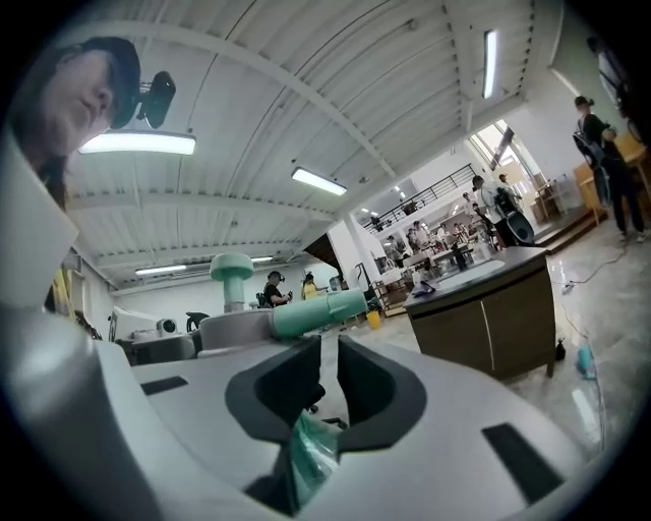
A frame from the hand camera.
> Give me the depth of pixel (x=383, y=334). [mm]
The range from the camera to pixel (x=383, y=334) is 2481 millimeters.
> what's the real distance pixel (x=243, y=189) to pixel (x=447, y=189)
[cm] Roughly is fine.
The real-world distance between pixel (x=243, y=189) and pixel (x=447, y=189) is approximately 951 centimeters.
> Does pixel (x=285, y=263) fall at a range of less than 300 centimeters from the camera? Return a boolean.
false
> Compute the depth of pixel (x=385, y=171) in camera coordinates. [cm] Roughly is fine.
The camera is separated from pixel (x=385, y=171) by 320 centimeters.
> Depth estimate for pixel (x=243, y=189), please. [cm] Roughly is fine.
From where the picture was taken, pixel (x=243, y=189) is about 226 centimeters away.
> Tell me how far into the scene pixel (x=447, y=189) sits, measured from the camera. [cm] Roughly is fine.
The camera sees pixel (x=447, y=189) at a depth of 672 centimeters.
